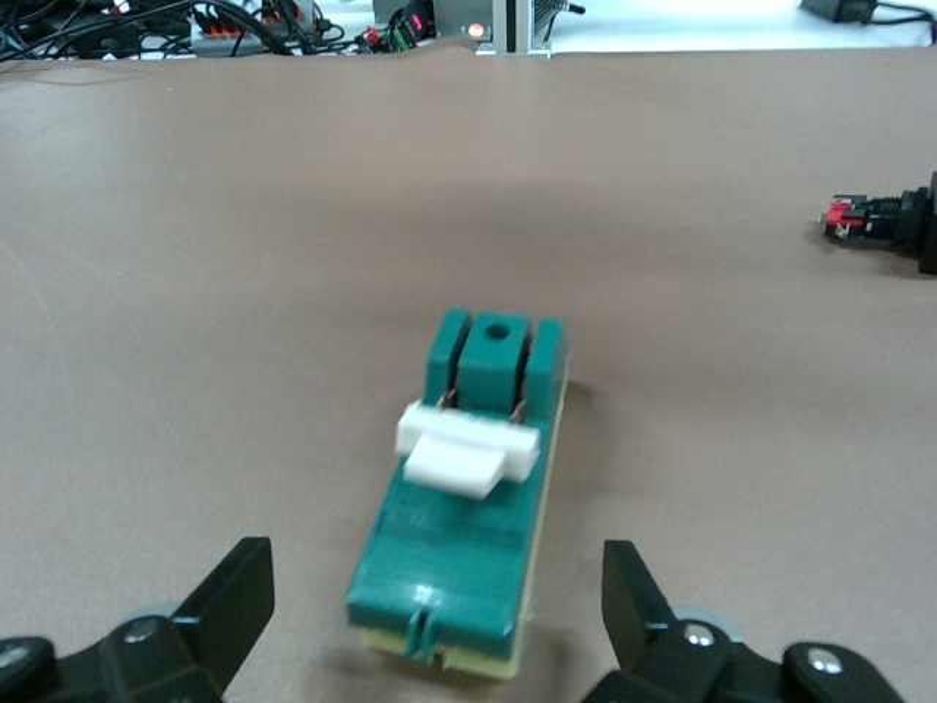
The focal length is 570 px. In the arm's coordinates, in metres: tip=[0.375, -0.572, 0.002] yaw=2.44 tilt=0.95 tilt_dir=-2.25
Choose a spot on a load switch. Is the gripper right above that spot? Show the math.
Load switch: pixel (461, 513)
Spot straight below the gripper: (437, 572)
Offset right in the picture ~ 0.009 m
Offset up in the picture ~ 0.008 m
Picture right, in the arm's axes = (cos(yaw), sin(yaw)) = (cos(2.44), sin(2.44)) = (-0.764, 0.645)
Picture up, in the arm's axes = (-sin(yaw), cos(yaw)) = (-0.645, -0.764)
Move = offset right * picture right + offset up * picture up = 0.009 * (-0.764, 0.645) + 0.008 * (-0.645, -0.764) = (-0.012, 0.000) m
Goal = tip + move = (0.375, -0.572) + (-0.012, 0.000) = (0.363, -0.572) m
Length of the move = sqrt((-0.012)**2 + 0.000**2) = 0.012 m
Lined up (within 0.02 m)? 0.012 < 0.02, so yes
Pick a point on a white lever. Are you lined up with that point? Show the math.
White lever: pixel (464, 448)
Spot straight below the gripper: (437, 572)
Offset right in the picture ~ 0.011 m
Offset up in the picture ~ 0.018 m
Picture right, in the arm's axes = (cos(yaw), sin(yaw)) = (cos(2.44), sin(2.44)) = (-0.764, 0.645)
Picture up, in the arm's axes = (-sin(yaw), cos(yaw)) = (-0.645, -0.764)
Move = offset right * picture right + offset up * picture up = 0.011 * (-0.764, 0.645) + 0.018 * (-0.645, -0.764) = (-0.020, -0.007) m
Goal = tip + move = (0.375, -0.572) + (-0.020, -0.007) = (0.355, -0.579) m
Length of the move = sqrt((-0.020)**2 + (-0.007)**2) = 0.021 m
Lined up (within 0.02 m)? 0.021 >= 0.02, so no
